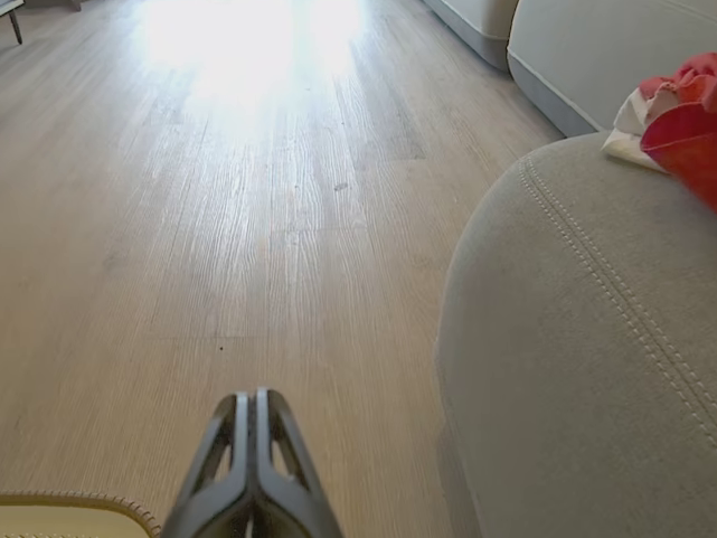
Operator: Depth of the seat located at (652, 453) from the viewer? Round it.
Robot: approx. 28 centimetres
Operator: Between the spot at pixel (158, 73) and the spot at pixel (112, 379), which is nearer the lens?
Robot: the spot at pixel (112, 379)
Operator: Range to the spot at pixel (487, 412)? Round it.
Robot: approx. 45 centimetres
